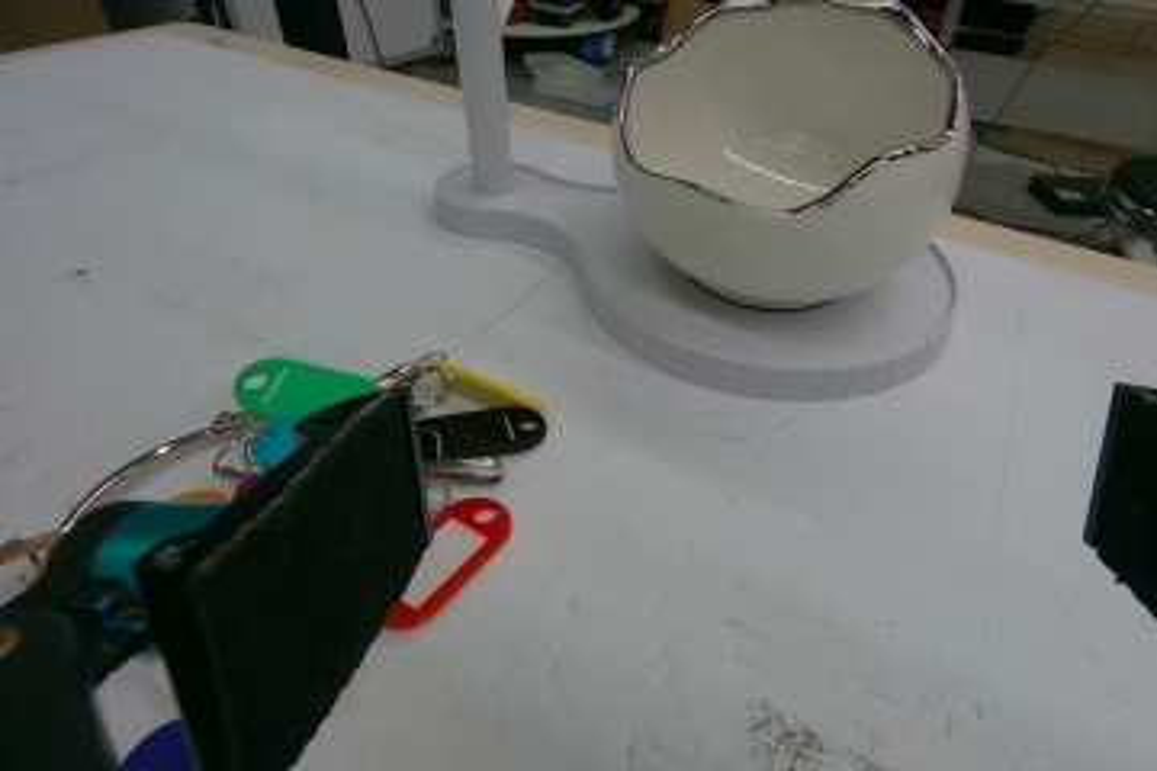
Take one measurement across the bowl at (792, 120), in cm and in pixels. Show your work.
Real size: about 12.0 cm
Edge pixels: (615, 154), (962, 154)
Size in pixels = 962 - 615 = 347 px
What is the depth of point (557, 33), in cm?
254.1
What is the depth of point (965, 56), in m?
1.589
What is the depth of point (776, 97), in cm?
30.4
